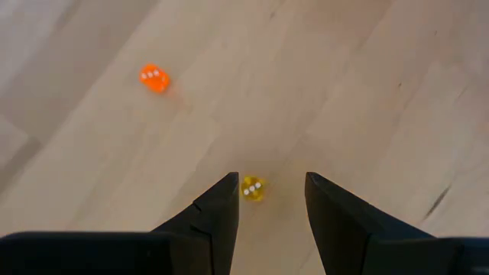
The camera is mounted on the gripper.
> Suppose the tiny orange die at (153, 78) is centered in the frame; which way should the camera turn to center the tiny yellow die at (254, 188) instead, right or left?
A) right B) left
A
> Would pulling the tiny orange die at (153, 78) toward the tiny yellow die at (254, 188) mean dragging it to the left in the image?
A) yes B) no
B
